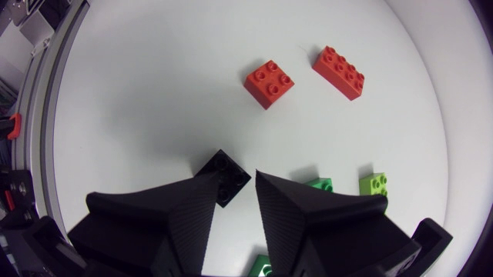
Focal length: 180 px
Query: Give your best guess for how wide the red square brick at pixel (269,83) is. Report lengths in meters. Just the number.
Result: 0.036
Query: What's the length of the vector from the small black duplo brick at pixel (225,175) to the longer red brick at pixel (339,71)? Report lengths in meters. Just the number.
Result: 0.156
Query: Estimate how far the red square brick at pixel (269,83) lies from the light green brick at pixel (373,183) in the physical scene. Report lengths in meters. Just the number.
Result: 0.151
